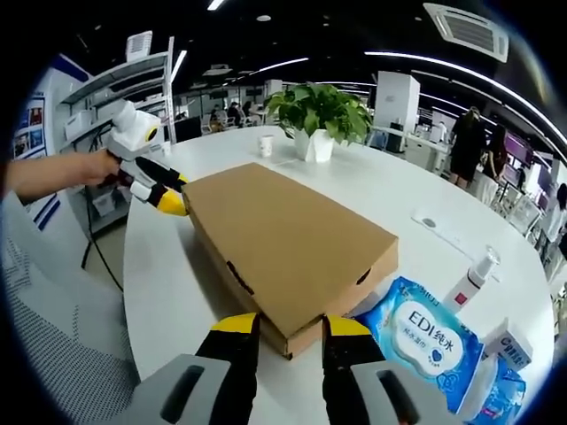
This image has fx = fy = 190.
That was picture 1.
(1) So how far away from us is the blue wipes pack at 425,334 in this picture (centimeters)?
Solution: about 13.9 centimeters
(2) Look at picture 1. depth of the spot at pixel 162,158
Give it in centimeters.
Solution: about 81.2 centimeters
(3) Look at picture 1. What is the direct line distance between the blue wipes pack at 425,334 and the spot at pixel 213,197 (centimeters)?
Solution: about 30.2 centimeters
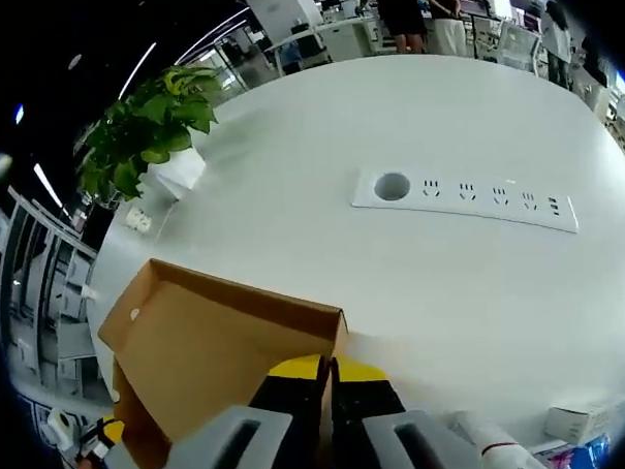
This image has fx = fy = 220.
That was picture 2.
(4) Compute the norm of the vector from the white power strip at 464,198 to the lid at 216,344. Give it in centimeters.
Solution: about 30.0 centimeters
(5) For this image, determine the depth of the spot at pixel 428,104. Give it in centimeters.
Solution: about 29.4 centimeters
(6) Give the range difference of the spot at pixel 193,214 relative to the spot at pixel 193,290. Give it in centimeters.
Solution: about 15.6 centimeters
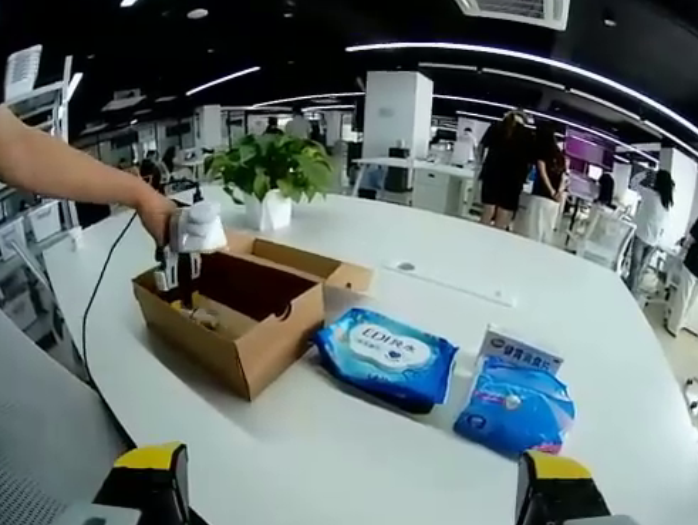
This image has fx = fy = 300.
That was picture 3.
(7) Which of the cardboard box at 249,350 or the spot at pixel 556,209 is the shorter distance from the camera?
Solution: the cardboard box at 249,350
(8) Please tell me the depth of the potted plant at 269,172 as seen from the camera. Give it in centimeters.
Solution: about 78.8 centimeters
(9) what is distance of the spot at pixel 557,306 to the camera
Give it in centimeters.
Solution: about 54.8 centimeters
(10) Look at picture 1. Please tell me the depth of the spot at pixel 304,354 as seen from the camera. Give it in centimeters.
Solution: about 16.5 centimeters
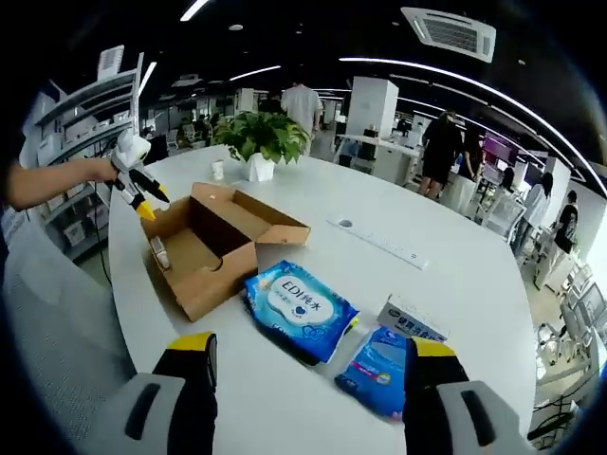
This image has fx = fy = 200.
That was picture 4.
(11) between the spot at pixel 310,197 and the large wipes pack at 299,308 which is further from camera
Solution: the spot at pixel 310,197
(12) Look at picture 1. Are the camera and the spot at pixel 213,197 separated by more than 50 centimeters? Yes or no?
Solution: no
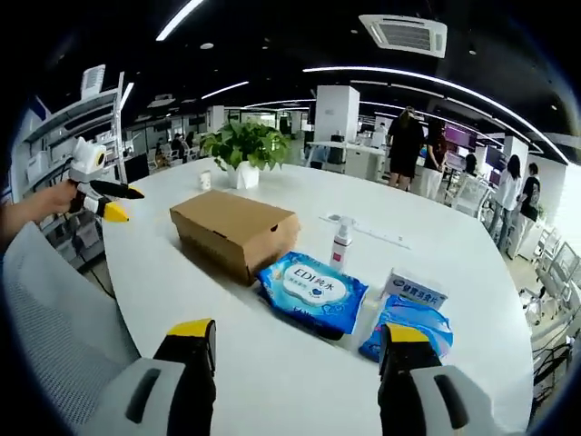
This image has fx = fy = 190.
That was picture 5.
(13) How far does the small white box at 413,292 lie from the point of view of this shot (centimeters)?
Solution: about 27.4 centimeters
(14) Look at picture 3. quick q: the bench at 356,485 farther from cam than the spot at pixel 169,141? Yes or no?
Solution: no
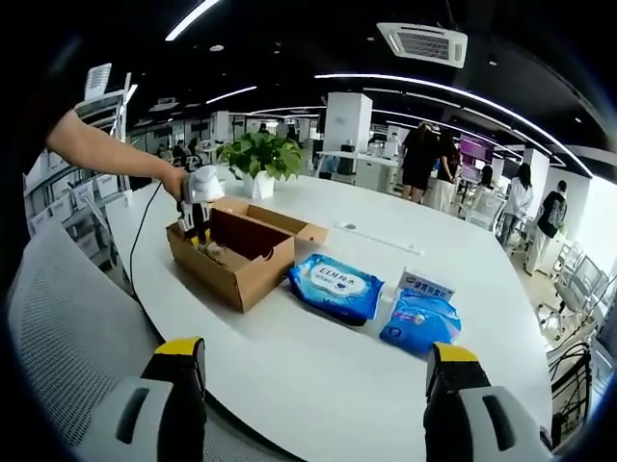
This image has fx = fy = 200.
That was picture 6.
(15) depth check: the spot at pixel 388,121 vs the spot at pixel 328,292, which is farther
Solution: the spot at pixel 388,121
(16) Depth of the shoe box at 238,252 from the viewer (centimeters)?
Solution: about 48.7 centimeters
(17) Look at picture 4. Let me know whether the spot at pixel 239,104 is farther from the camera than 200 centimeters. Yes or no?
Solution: yes
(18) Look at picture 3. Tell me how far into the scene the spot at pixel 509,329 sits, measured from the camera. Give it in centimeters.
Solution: about 46.6 centimeters
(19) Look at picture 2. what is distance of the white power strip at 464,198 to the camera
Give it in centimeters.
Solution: about 19.4 centimeters
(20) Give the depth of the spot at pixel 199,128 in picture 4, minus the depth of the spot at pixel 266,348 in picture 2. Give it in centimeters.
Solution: 425.0 centimeters
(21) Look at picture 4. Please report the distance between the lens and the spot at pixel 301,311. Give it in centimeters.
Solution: about 28.1 centimeters
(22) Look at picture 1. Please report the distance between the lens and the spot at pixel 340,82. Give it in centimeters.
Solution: about 459.5 centimeters
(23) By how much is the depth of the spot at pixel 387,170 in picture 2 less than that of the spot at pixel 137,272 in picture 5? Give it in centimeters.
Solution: 7.9 centimeters
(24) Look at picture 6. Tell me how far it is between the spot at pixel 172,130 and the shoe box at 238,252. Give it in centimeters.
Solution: about 675.5 centimeters
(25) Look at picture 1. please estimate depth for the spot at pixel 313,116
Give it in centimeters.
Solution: about 46.9 centimeters
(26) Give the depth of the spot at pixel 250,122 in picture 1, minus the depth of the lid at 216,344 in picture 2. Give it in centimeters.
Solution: 454.1 centimeters
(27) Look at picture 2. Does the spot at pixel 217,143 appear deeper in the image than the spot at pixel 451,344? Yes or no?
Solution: yes
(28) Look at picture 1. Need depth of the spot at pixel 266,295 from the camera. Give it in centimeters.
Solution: about 12.1 centimeters
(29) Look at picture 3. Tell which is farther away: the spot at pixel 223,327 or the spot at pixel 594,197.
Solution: the spot at pixel 594,197
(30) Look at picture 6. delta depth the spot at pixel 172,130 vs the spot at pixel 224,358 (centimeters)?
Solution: about 405.5 centimeters
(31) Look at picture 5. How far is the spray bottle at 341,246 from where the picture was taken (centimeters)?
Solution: about 32.6 centimeters
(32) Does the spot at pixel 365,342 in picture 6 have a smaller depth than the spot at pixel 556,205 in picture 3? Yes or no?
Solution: yes
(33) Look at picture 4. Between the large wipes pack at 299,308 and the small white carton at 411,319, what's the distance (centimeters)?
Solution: about 16.9 centimeters
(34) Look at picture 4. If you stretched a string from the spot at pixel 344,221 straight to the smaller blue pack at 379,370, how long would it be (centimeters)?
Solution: about 44.8 centimeters
